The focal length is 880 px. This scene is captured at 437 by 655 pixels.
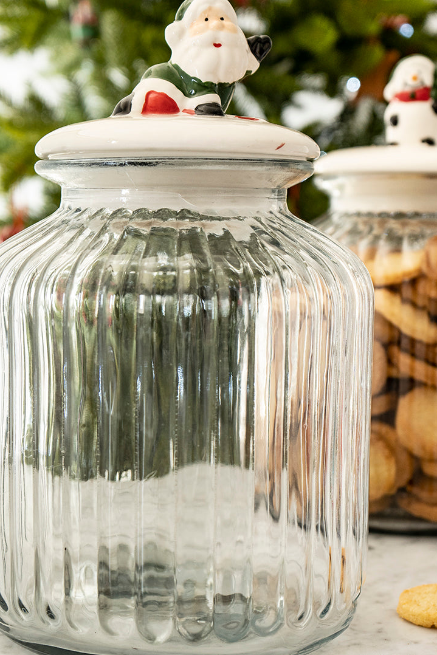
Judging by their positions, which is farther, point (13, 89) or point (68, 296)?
point (13, 89)

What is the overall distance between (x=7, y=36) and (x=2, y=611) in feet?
3.54

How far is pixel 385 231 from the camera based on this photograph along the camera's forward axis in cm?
66

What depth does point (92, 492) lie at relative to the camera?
414 mm

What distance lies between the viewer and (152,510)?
1.34 ft

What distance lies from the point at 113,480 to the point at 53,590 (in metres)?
0.07

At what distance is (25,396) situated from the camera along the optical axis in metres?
0.43

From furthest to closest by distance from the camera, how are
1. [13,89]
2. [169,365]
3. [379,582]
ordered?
[13,89] → [379,582] → [169,365]

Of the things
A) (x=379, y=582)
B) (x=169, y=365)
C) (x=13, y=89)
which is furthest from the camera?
(x=13, y=89)

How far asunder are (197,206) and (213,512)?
0.49ft

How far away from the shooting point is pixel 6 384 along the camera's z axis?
442 millimetres

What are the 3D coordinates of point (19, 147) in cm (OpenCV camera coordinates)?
(-27, -24, 119)

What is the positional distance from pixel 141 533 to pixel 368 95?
1045 mm

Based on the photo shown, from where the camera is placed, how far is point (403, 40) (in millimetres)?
1279

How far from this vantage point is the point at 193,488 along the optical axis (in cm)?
41

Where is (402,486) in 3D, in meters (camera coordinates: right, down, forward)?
(0.13, 0.12, 0.64)

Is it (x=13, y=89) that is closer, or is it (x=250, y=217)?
(x=250, y=217)

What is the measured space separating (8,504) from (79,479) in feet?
0.16

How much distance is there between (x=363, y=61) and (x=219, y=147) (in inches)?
33.2

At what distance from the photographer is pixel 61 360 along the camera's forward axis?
1.38 ft

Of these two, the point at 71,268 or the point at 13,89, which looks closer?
the point at 71,268

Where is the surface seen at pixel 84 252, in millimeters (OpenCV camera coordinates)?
(-65, -37, 432)

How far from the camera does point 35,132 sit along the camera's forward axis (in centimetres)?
119
